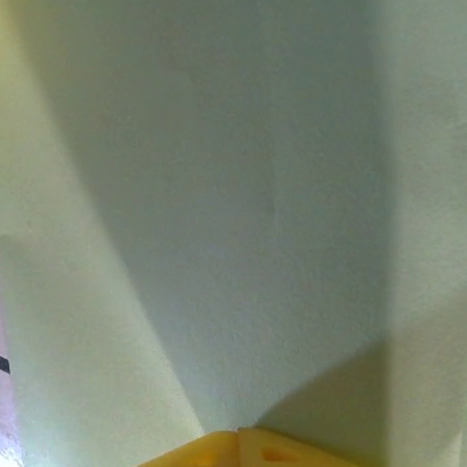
Distance from the claw tips to the flat paper seen at (242, 180) is estimated at 49 millimetres.
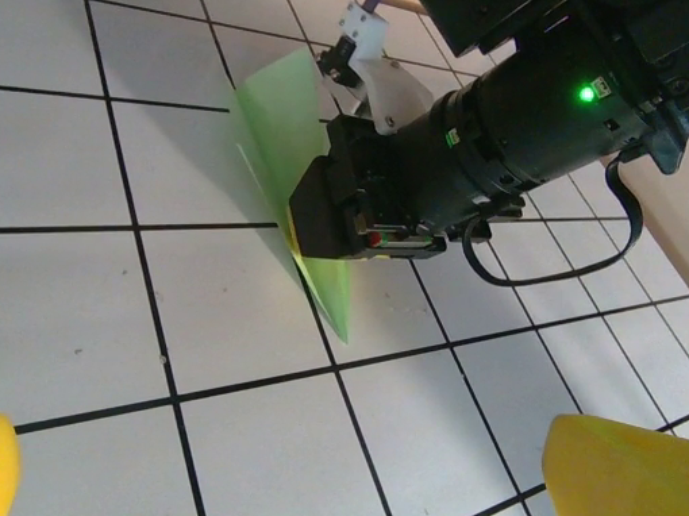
Distance from the claw tips to the plane seen at (295, 162) is estimated at 281 millimetres.
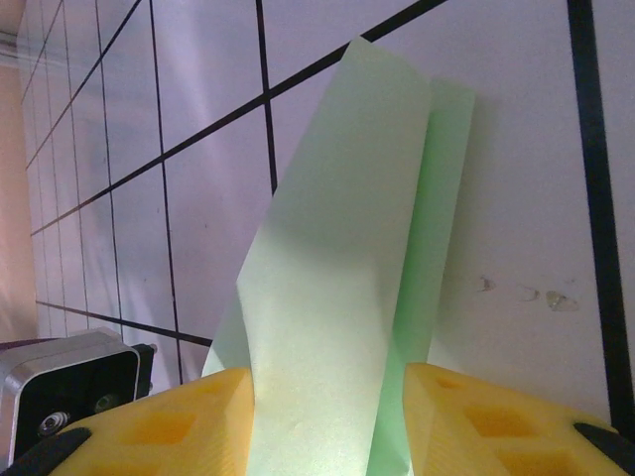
Distance from the claw tips to the paper seen at (337, 268) is estimated at 28 millimetres.
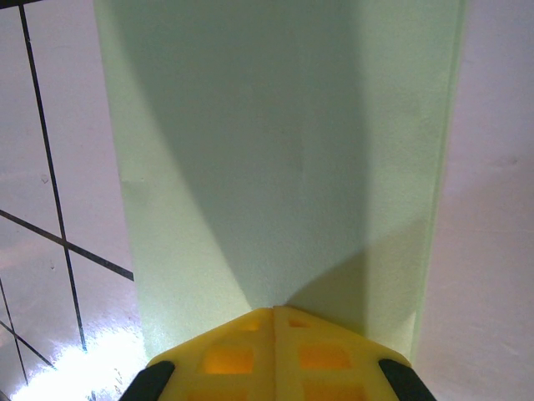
Distance from the claw tips to the green sheet seen at (275, 159) is estimated at 47 millimetres.
